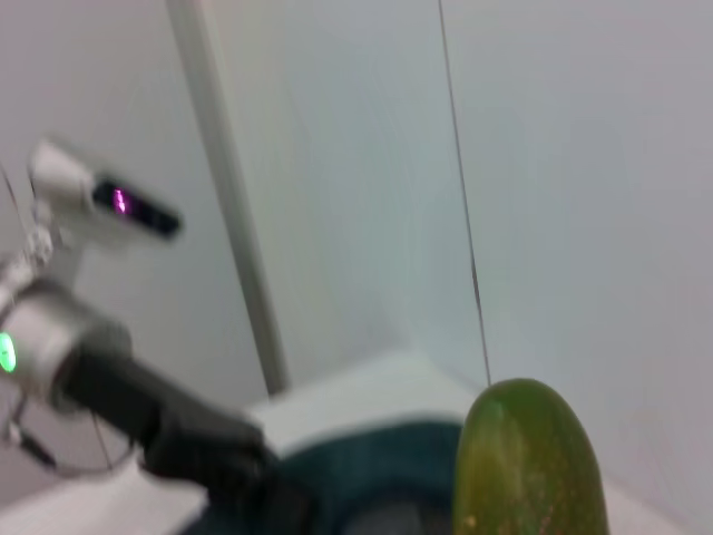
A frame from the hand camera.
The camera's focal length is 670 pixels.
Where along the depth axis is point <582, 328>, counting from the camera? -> 0.542 m
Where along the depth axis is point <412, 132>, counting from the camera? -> 0.663 m
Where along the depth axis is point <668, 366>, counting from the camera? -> 0.475 m
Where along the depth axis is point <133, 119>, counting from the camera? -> 1.261 m
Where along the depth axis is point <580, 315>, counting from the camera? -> 0.537 m
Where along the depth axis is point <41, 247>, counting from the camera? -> 0.417 m
